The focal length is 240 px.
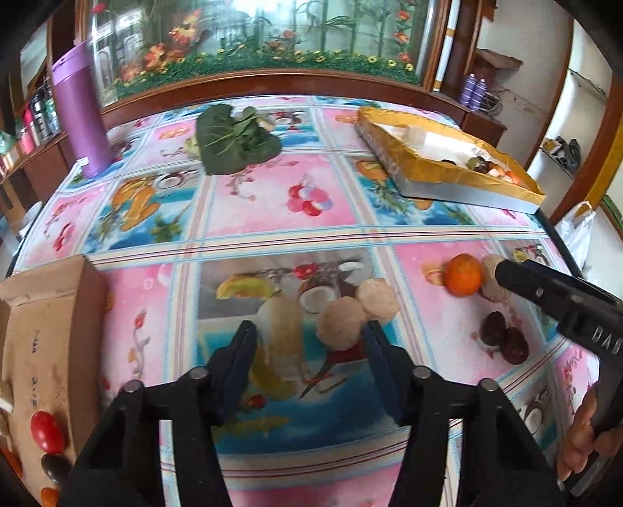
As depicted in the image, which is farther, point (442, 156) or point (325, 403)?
point (442, 156)

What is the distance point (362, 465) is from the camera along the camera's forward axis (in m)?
0.091

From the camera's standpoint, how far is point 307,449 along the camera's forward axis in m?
0.097

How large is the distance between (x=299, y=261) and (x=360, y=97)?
117.8 cm

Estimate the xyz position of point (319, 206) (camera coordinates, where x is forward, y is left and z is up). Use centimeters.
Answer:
(20.4, -0.8, 4.9)

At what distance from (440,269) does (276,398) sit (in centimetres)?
15.4

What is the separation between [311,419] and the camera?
0.352 feet

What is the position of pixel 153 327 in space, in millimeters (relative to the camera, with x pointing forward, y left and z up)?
(128, 102, -42)

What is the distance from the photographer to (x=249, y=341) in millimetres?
103

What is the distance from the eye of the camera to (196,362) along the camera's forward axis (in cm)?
11.9

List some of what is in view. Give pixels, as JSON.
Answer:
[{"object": "cardboard box", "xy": [51, 312]}, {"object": "purple flask", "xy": [78, 109]}, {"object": "tomato", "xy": [47, 431]}]

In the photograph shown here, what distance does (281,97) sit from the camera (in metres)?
0.360

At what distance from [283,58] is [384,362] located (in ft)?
4.020

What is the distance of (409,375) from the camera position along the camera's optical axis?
2.93 inches

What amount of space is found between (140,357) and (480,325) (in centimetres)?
23.9

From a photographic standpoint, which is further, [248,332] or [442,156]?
[442,156]

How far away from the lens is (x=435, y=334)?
0.141 meters
